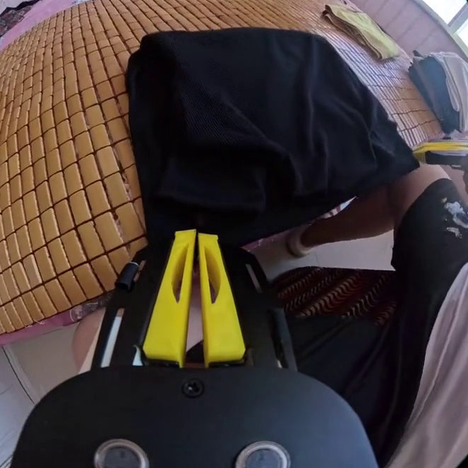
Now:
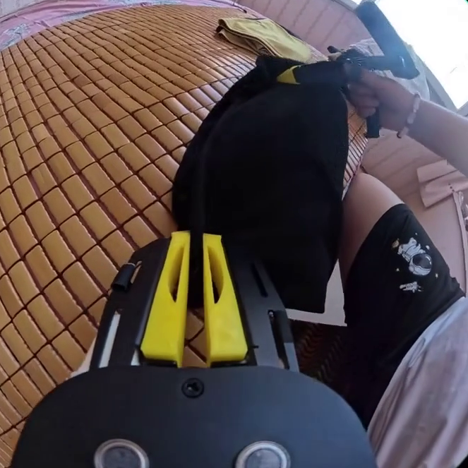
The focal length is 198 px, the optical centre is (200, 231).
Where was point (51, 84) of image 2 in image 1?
[203, 16]
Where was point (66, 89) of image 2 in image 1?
[217, 21]
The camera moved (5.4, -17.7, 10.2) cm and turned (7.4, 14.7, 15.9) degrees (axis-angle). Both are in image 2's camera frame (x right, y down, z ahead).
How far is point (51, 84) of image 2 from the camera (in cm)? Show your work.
Match in image 1: (203, 16)
Lens distortion: too large to triangulate
Estimated depth ≈ 22.7 cm
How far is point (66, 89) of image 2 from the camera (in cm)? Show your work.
Match in image 1: (217, 21)
Lens distortion: too large to triangulate
Estimated depth ≈ 23.0 cm
